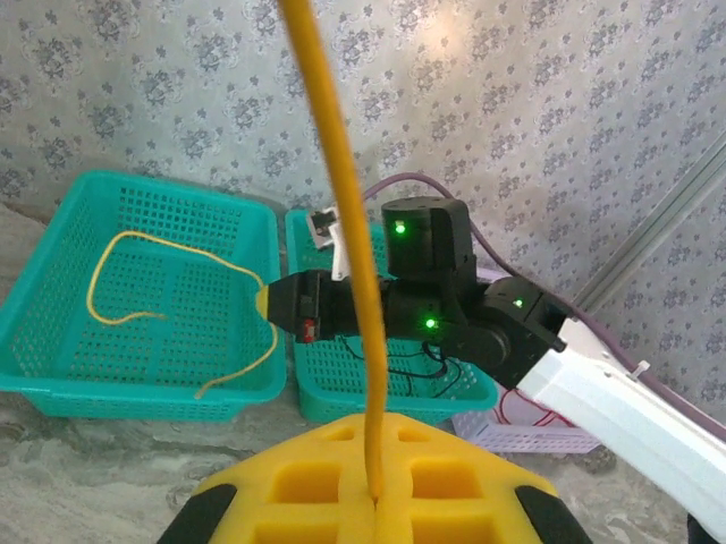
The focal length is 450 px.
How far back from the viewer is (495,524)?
5.7 cm

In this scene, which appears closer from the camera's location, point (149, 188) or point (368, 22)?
point (368, 22)

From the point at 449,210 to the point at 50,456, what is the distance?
438 millimetres

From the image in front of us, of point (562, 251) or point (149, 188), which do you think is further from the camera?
point (562, 251)

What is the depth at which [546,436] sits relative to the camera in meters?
0.606

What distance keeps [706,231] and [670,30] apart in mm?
391

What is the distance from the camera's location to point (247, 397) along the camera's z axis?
42.9 centimetres

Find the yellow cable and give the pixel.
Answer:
[363,295]

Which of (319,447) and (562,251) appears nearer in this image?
(319,447)

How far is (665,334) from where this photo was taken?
88.6 cm

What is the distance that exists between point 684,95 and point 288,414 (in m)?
0.816

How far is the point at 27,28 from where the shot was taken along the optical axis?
1.673 feet

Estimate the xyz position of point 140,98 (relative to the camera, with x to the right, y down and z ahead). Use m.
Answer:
(-0.302, -0.231, 0.582)

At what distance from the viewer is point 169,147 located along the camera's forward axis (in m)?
0.634

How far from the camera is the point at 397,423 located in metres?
0.086

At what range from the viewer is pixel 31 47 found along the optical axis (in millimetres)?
522

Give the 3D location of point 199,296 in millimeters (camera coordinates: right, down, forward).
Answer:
(-242, 34, 635)

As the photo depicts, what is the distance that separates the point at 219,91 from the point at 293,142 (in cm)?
12.2
